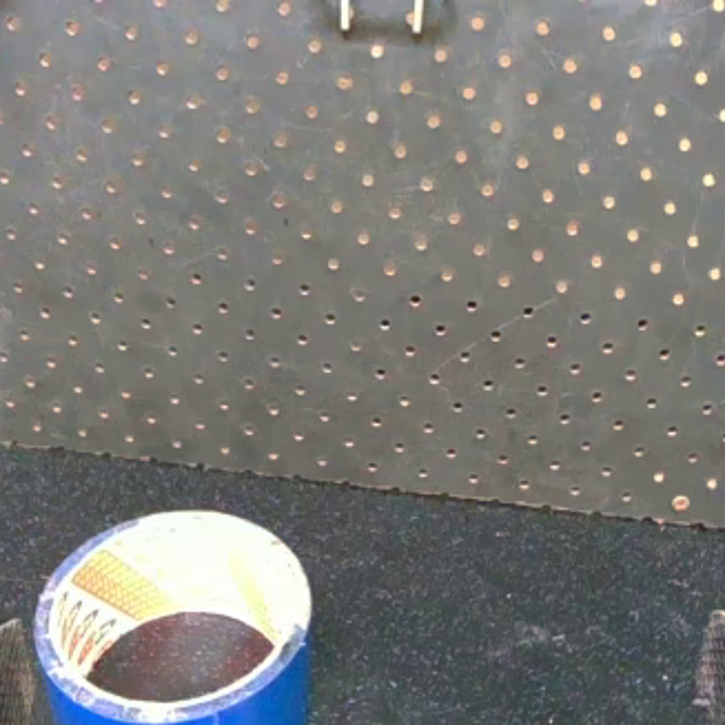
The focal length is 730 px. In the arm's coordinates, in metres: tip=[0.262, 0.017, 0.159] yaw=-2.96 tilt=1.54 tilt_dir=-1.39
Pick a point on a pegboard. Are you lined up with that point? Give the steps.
Pegboard: at (619, 256)
Spot straight below the gripper: below the picture
Error right in the picture ≈ 0.106 m
Error up in the picture ≈ 0.237 m
Picture right, in the arm's axes = (cos(yaw), sin(yaw)) = (cos(-2.96), sin(-2.96)) = (-0.984, -0.181)
Picture up, in the arm's axes = (-sin(yaw), cos(yaw)) = (0.181, -0.984)
Move = error right × picture right + error up × picture up = 0.106 × (-0.984, -0.181) + 0.237 × (0.181, -0.984) = (-0.061, -0.252) m
Target = tip + move = (0.262, 0.017) + (-0.061, -0.252) = (0.201, -0.235) m
Length of the move = √((-0.061)² + (-0.252)²) = 0.259 m
Lined up (within 0.02 m)? 0.259 ≥ 0.02, so no
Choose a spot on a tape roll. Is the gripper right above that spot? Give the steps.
Tape roll: at (180, 568)
Spot straight below the gripper: below the picture
Error right in the picture ≈ -0.068 m
Error up in the picture ≈ 0.143 m
Picture right, in the arm's axes = (cos(yaw), sin(yaw)) = (cos(-2.96), sin(-2.96)) = (-0.984, -0.181)
Picture up, in the arm's axes = (-sin(yaw), cos(yaw)) = (0.181, -0.984)
Move = error right × picture right + error up × picture up = -0.068 × (-0.984, -0.181) + 0.143 × (0.181, -0.984) = (0.093, -0.128) m
Target = tip + move = (0.262, 0.017) + (0.093, -0.128) = (0.355, -0.111) m
Length of the move = √(0.093² + (-0.128)²) = 0.158 m
Lined up (within 0.02 m)? 0.158 ≥ 0.02, so no
